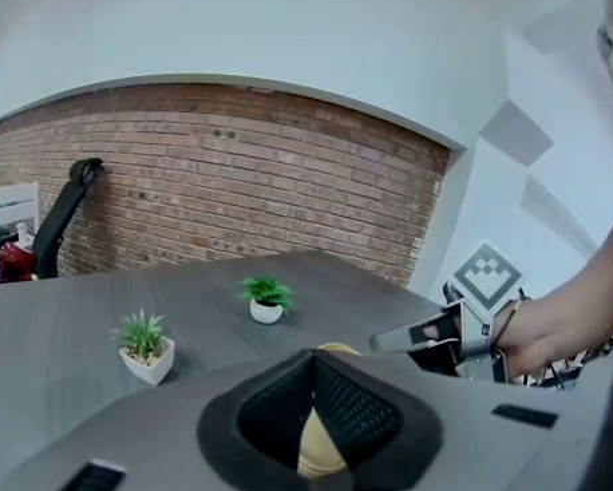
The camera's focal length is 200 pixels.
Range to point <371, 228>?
Roughly 974mm from the viewpoint.
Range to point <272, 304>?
Roughly 362mm from the viewpoint.
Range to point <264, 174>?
Roughly 894mm from the viewpoint.
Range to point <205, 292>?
Roughly 419mm from the viewpoint.
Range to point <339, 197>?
Roughly 931mm from the viewpoint.
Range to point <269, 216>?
Roughly 946mm from the viewpoint.
